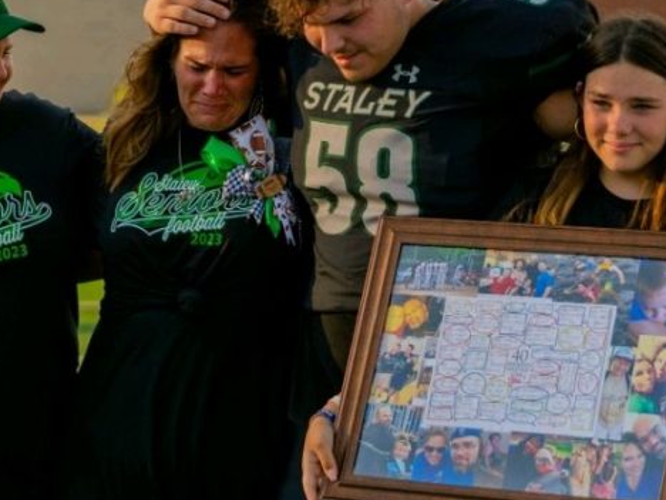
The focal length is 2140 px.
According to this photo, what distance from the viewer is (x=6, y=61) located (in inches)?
158

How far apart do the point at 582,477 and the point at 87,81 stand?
145 feet

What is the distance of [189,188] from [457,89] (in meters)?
0.55

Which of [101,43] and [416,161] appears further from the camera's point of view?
[101,43]

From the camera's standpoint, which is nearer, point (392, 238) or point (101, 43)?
point (392, 238)

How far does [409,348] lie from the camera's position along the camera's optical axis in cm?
374

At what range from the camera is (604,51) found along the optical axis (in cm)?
376

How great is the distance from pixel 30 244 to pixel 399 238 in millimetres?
716

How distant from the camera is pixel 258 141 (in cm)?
417

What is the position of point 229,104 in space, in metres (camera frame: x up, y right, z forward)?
(0.28, -0.20, 4.16)

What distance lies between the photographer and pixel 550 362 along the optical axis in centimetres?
365

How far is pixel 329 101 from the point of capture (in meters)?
4.05

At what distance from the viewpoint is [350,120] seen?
401 cm

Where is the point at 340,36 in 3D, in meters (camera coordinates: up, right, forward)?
(0.39, 0.01, 3.87)

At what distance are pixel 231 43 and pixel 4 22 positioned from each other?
0.44m

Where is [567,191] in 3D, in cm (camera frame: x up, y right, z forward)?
(10, 41, 378)

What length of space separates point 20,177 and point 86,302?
9.79 meters

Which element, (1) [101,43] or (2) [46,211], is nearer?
(2) [46,211]

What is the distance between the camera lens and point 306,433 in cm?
391

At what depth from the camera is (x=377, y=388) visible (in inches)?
147

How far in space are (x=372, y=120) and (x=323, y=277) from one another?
315 millimetres
